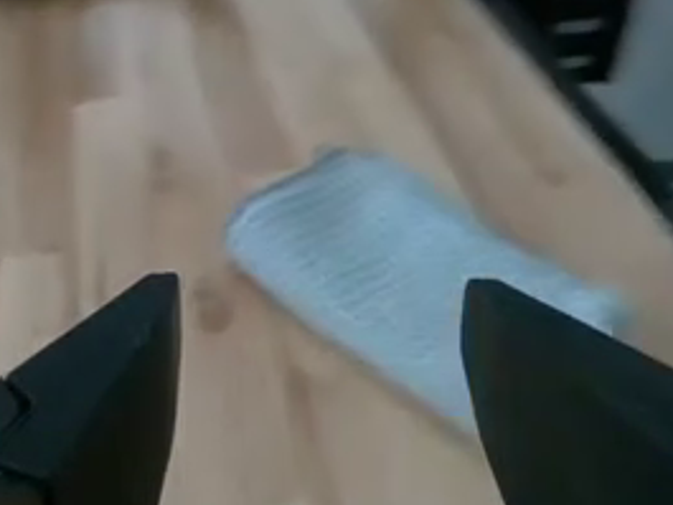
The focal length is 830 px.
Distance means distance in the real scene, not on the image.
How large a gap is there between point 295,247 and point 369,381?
0.254ft

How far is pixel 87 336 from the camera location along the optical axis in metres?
0.085

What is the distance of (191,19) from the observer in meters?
0.665

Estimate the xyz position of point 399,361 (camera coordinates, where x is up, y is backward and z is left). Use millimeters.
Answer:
(-50, -392, -28)

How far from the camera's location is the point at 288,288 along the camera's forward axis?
417mm

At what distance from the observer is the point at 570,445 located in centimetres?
8.2

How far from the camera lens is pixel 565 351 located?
0.277 feet

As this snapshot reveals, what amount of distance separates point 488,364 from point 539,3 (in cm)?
78.0

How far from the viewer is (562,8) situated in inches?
32.35

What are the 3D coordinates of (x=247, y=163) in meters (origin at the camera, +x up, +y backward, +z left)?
(0.057, -0.519, 0.057)

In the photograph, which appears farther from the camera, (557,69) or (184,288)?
(557,69)

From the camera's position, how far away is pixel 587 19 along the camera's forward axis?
2.742 ft

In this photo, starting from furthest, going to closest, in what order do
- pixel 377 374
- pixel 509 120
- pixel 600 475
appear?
1. pixel 509 120
2. pixel 377 374
3. pixel 600 475

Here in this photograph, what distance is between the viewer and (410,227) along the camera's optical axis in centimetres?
44.1

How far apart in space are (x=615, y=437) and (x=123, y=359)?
0.045m

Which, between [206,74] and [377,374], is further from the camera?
[206,74]

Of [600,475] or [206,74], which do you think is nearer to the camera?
[600,475]

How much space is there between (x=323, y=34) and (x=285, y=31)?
31 millimetres

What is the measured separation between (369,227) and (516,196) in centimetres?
10.7

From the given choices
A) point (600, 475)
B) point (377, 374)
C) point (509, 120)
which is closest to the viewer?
point (600, 475)

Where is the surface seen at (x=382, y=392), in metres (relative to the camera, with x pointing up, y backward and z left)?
(-0.066, -0.404, -0.021)

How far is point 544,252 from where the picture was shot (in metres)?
0.463

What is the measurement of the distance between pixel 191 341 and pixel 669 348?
9.14 inches
